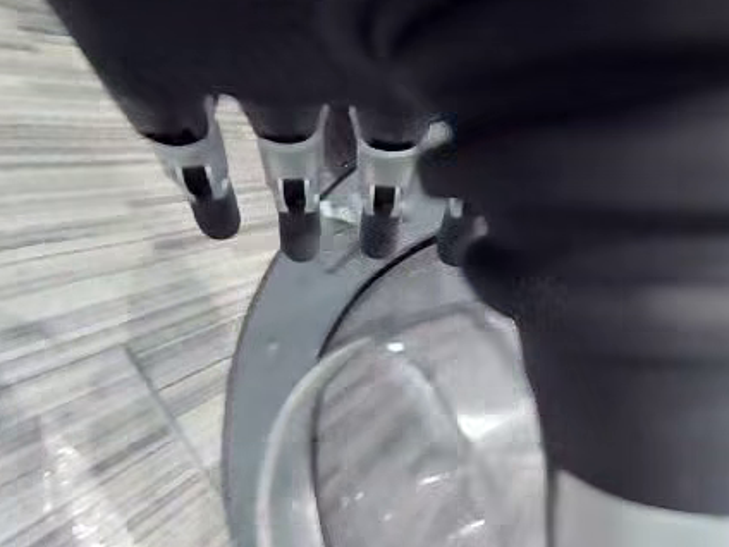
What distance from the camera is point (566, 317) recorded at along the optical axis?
0.065 meters

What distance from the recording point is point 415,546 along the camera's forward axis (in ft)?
0.827

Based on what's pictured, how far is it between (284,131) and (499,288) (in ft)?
0.288

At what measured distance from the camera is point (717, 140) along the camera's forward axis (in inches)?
2.02

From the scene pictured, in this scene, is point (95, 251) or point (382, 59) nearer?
point (382, 59)

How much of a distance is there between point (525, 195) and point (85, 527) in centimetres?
55.6

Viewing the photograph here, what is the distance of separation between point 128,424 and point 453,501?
1.407 ft

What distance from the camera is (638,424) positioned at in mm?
62

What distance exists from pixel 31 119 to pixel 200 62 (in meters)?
0.688

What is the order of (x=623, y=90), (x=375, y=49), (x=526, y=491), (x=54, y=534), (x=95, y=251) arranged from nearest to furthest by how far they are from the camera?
(x=623, y=90), (x=375, y=49), (x=526, y=491), (x=54, y=534), (x=95, y=251)

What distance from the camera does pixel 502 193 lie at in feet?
0.228

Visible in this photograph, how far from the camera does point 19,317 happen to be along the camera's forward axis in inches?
20.65

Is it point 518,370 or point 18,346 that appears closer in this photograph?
point 518,370

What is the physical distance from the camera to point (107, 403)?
54.4 cm

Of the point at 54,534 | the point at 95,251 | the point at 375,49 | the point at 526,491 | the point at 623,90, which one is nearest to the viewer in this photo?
the point at 623,90

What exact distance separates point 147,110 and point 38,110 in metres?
0.676

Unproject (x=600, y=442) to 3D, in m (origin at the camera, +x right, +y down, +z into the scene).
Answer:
(0.031, 0.022, 0.066)

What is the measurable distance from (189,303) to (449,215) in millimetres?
592

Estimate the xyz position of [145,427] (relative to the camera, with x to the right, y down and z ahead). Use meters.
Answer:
(-0.243, 0.171, 0.560)

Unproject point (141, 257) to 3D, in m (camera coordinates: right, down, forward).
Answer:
(-0.286, -0.019, 0.668)

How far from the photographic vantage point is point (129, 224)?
0.679 m

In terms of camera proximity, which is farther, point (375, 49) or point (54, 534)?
point (54, 534)

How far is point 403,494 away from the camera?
262mm
